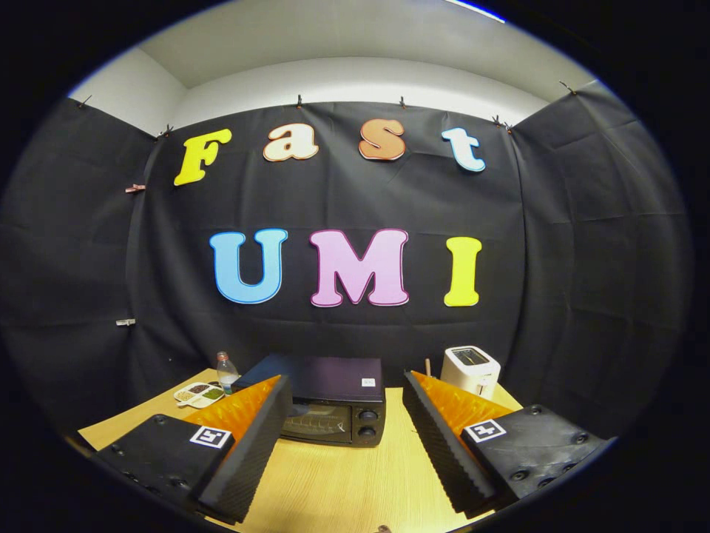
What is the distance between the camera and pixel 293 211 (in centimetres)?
87.5

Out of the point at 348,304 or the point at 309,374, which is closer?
the point at 309,374

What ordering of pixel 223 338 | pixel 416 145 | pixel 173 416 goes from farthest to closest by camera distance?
pixel 416 145, pixel 223 338, pixel 173 416

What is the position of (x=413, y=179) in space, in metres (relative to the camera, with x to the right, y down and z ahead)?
(0.241, -0.408, 0.914)

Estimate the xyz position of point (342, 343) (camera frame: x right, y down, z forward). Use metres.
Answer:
(-0.046, 0.317, 0.835)

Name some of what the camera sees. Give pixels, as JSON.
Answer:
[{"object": "bench", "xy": [340, 474]}]

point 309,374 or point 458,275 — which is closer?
point 309,374

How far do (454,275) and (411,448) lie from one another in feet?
2.30

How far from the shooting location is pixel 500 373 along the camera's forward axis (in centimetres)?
90.5

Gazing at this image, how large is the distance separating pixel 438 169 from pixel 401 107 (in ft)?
1.50

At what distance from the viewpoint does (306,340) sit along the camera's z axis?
0.83 meters

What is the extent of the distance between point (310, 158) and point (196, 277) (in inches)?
28.97

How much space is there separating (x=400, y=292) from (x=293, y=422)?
0.61m

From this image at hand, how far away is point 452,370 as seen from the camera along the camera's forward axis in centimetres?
60.0

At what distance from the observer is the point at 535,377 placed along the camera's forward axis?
2.519ft

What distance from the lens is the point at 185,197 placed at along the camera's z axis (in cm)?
86.1

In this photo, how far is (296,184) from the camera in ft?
2.92

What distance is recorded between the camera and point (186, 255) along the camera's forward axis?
33.13 inches
